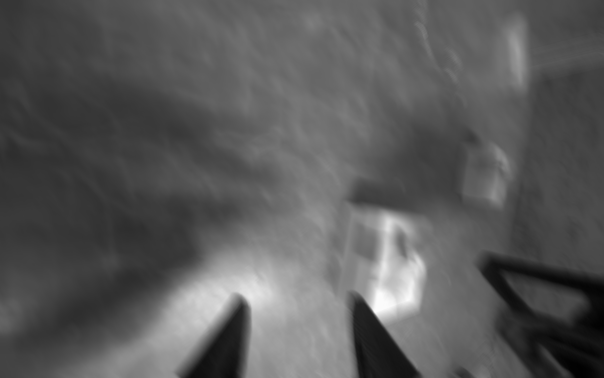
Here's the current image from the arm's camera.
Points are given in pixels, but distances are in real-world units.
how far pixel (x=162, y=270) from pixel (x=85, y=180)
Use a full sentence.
The distance separating pixel (x=162, y=270) and pixel (x=85, y=180) is roughly 4.8 cm.

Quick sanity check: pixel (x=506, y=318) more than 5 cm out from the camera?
yes

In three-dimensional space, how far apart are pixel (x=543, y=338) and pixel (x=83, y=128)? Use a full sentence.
A string stretched from pixel (x=543, y=338) to pixel (x=83, y=128) would measure 21.0 cm.

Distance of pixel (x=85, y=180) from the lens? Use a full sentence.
In camera coordinates, pixel (x=85, y=180) has a depth of 8.4 cm.

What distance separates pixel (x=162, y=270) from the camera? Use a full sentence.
Measured from the camera, pixel (x=162, y=270) is 10.3 cm away.

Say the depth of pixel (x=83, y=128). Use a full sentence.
The picture puts pixel (x=83, y=128) at a depth of 8.2 cm.

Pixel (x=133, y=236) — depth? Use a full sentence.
From the viewpoint of this photo, pixel (x=133, y=236) is 9.5 cm away.

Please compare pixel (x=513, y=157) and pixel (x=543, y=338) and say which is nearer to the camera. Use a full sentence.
Looking at pixel (x=513, y=157) and pixel (x=543, y=338), the camera sits closer to pixel (x=543, y=338).

